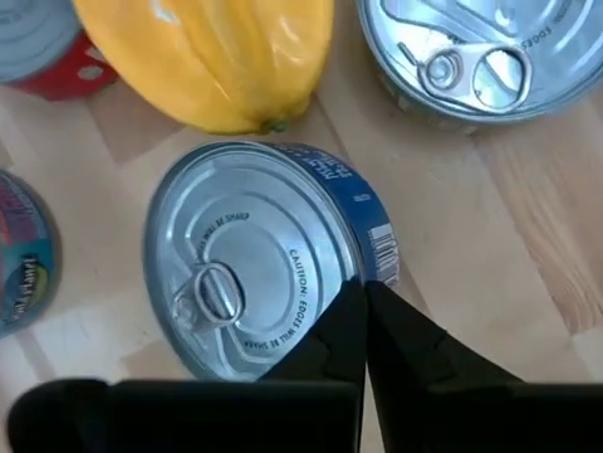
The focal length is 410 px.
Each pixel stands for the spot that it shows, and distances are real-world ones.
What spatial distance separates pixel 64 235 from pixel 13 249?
0.087 ft

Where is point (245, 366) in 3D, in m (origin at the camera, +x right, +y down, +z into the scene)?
(-0.018, 0.045, 0.132)

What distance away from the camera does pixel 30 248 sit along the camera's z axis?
0.173 meters

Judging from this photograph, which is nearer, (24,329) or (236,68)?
(236,68)

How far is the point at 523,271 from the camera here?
0.153 meters

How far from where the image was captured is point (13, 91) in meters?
0.188

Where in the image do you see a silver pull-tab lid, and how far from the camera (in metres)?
(253,288), 0.128 metres

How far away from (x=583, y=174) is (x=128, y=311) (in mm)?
196

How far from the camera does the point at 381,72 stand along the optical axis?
13.5cm

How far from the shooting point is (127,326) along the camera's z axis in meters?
0.189

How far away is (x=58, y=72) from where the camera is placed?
156 mm

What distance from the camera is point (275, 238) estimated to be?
121mm

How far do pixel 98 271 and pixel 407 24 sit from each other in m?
0.162

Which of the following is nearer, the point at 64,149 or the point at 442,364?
the point at 442,364

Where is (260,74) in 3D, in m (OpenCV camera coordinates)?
(-0.012, -0.045, 0.122)

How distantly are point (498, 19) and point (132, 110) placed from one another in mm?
144

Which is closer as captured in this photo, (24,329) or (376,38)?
(376,38)

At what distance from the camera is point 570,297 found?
0.151 metres
